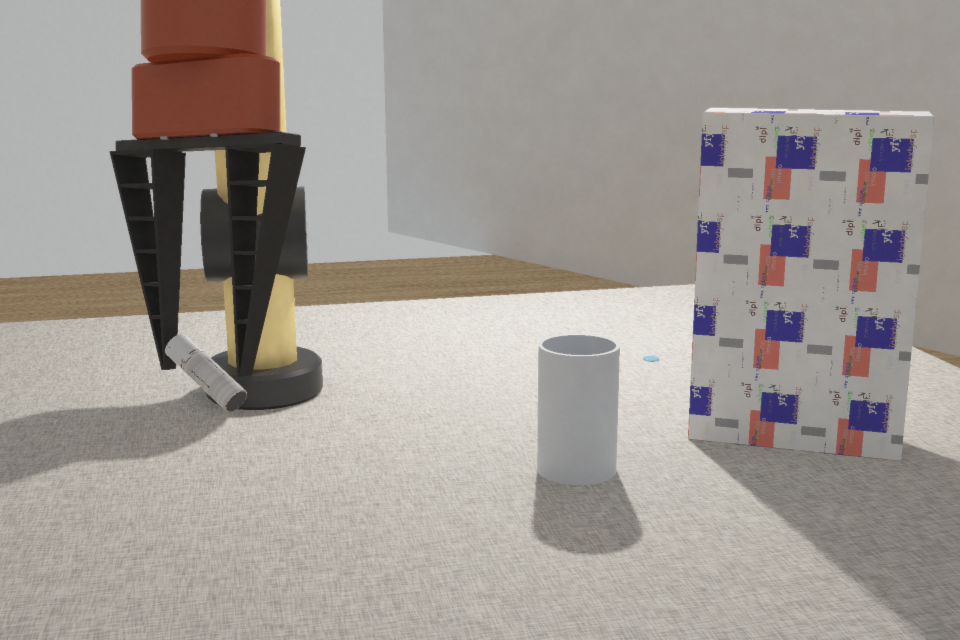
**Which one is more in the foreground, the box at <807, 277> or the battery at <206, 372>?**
battery

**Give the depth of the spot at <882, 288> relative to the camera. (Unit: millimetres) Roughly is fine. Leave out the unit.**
936

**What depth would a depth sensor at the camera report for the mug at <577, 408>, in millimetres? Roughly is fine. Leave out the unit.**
902

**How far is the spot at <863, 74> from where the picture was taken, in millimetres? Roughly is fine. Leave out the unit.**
3985

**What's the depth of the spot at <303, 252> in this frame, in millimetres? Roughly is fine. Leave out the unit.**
1083

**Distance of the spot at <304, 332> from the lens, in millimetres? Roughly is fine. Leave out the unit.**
1383

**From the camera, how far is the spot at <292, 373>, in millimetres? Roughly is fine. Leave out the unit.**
1106

